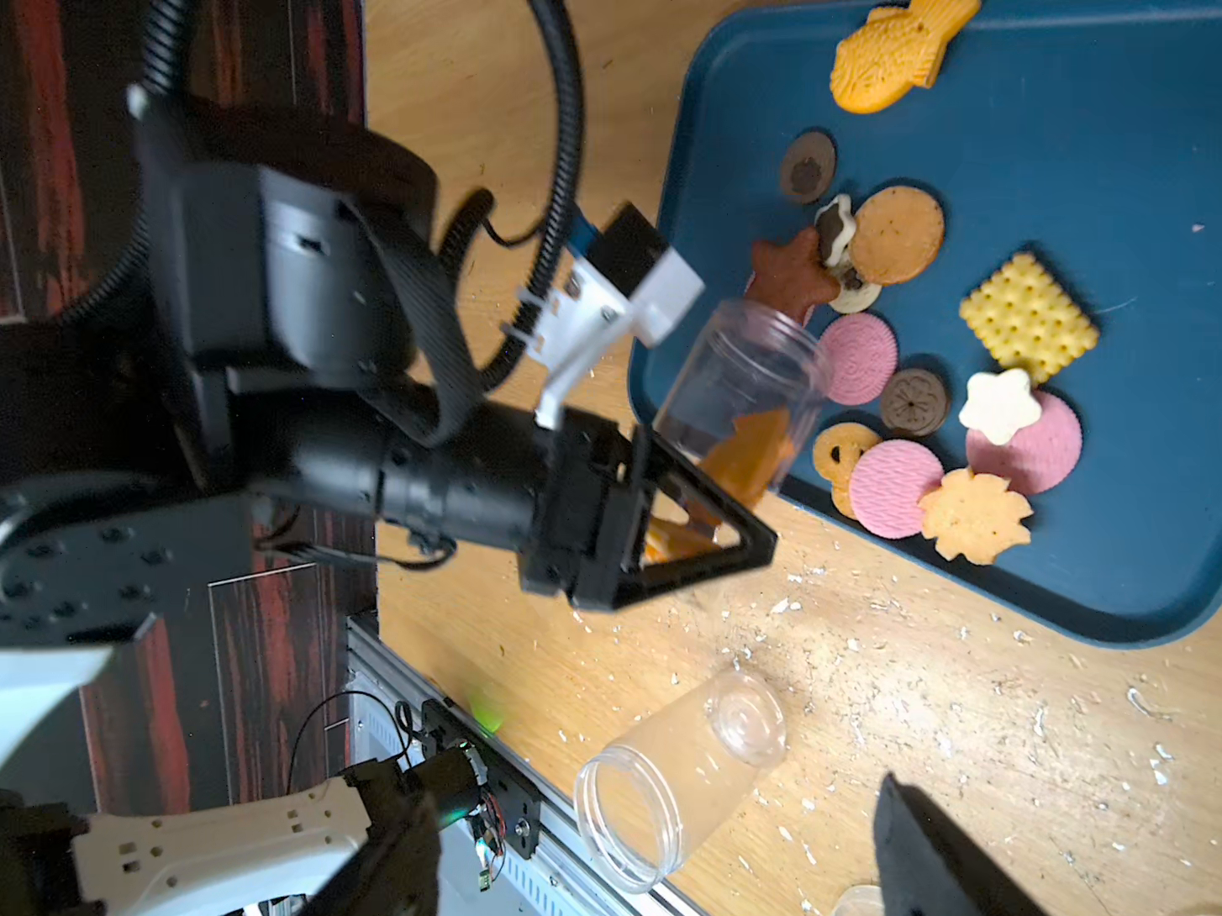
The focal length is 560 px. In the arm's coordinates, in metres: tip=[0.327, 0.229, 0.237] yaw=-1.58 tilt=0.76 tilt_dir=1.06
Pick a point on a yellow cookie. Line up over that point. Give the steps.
Yellow cookie: at (973, 509)
Spot straight below the gripper: (962, 569)
Gap right in the picture ≈ 0.005 m
Gap up in the picture ≈ 0.029 m
Picture right, in the arm's axes = (cos(yaw), sin(yaw)) = (cos(-1.58), sin(-1.58)) = (-0.009, -1.000)
Picture up, in the arm's axes = (-sin(yaw), cos(yaw)) = (1.000, -0.009)
Move = gap right × picture right + gap up × picture up = 0.005 × (-0.009, -1.000) + 0.029 × (1.000, -0.009) = (0.029, -0.005) m
New position = tip + move = (0.327, 0.229) + (0.029, -0.005) = (0.356, 0.224) m
Length of the move = √(0.029² + (-0.005)²) = 0.029 m
Lined up before moving (within 0.02 m)? 0.029 ≥ 0.02, so no
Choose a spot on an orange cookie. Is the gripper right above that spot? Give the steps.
Orange cookie: at (895, 246)
Spot straight below the gripper: (962, 569)
Gap right in the picture ≈ -0.035 m
Gap up in the picture ≈ 0.140 m
Picture right, in the arm's axes = (cos(yaw), sin(yaw)) = (cos(-1.58), sin(-1.58)) = (-0.009, -1.000)
Picture up, in the arm's axes = (-sin(yaw), cos(yaw)) = (1.000, -0.009)
Move = gap right × picture right + gap up × picture up = -0.035 × (-0.009, -1.000) + 0.140 × (1.000, -0.009) = (0.140, 0.034) m
New position = tip + move = (0.327, 0.229) + (0.140, 0.034) = (0.467, 0.263) m
Length of the move = √(0.140² + 0.034²) = 0.144 m
Lined up (within 0.02 m)? 0.144 ≥ 0.02, so no
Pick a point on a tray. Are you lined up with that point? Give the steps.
Tray: at (1208, 152)
Spot straight below the gripper: (962, 569)
Gap right in the picture ≈ 0.069 m
Gap up in the picture ≈ 0.154 m
Picture right, in the arm's axes = (cos(yaw), sin(yaw)) = (cos(-1.58), sin(-1.58)) = (-0.009, -1.000)
Picture up, in the arm's axes = (-sin(yaw), cos(yaw)) = (1.000, -0.009)
Move = gap right × picture right + gap up × picture up = 0.069 × (-0.009, -1.000) + 0.154 × (1.000, -0.009) = (0.153, -0.070) m
New position = tip + move = (0.327, 0.229) + (0.153, -0.070) = (0.480, 0.159) m
Length of the move = √(0.153² + (-0.070)²) = 0.168 m
Lined up (within 0.02 m)? 0.168 ≥ 0.02, so no
